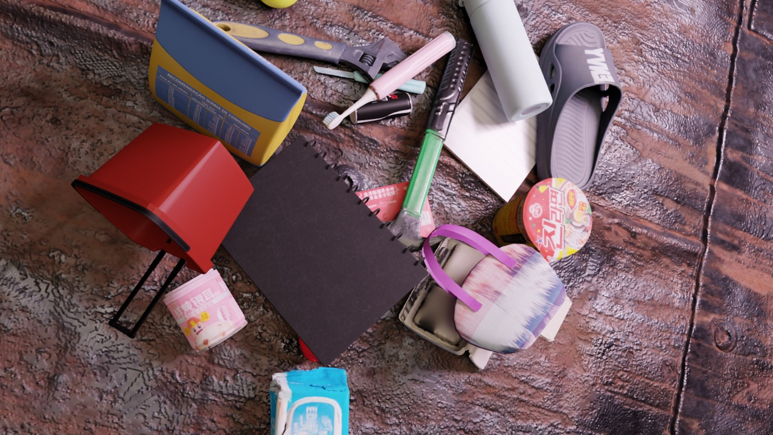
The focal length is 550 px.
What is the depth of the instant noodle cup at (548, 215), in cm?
74.5
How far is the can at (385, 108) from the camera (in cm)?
74.3
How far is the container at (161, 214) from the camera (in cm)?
58.6
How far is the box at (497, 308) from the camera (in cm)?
73.4
